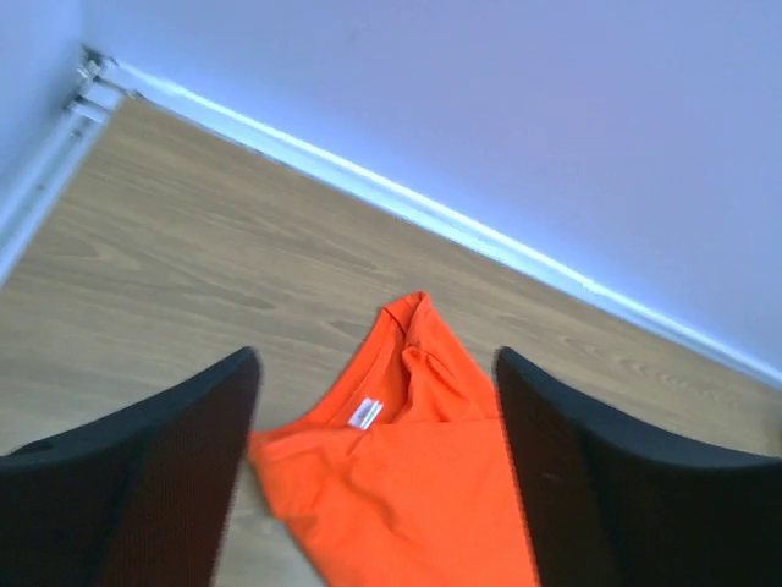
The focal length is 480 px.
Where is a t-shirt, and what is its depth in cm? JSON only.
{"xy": [417, 489], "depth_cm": 38.3}
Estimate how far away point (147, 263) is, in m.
0.36
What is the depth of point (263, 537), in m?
0.33
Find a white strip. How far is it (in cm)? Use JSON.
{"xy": [464, 225], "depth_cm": 55.3}
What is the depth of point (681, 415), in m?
0.60
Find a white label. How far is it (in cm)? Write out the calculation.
Position in the image: (364, 413)
Edge pixels: (355, 427), (375, 401)
Span in pixels = sqrt((375 - 355)**2 + (427 - 401)**2) = 33 px
Actual span ~ 2.7 cm
Distance = focal length * actual span / span in pixels = 480 * 2.7 / 33 = 39.3 cm
